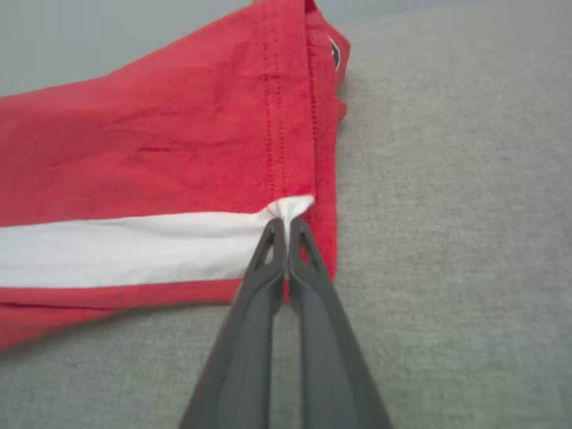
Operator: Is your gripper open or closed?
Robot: Closed, or nearly so.
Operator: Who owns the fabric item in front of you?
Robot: Can't tell from the photo.
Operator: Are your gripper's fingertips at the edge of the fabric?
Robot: Yes, the fingertips are at the fabric's edge.
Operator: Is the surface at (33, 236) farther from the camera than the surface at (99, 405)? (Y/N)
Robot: Y
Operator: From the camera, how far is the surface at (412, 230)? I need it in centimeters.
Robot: Approximately 11.1 cm.
